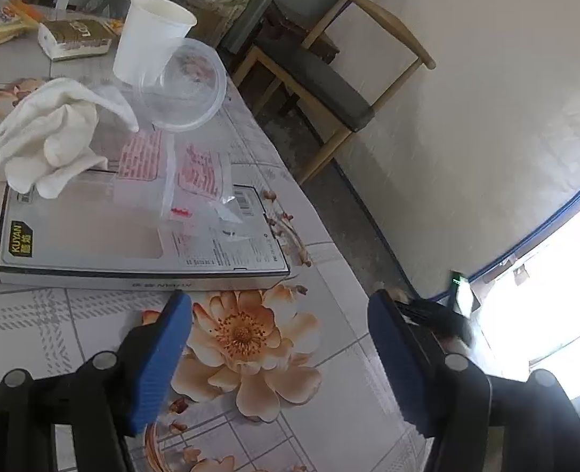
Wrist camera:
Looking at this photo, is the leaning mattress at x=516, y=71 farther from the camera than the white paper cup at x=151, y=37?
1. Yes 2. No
1. Yes
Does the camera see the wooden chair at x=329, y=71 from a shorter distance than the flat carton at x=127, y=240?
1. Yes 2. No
2. No
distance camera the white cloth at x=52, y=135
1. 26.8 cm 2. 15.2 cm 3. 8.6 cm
2. 15.2 cm
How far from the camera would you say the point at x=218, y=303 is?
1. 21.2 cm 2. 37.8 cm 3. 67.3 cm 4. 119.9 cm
1. 21.2 cm
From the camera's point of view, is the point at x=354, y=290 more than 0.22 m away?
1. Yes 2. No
1. Yes
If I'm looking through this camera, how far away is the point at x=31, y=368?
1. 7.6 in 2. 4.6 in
2. 4.6 in
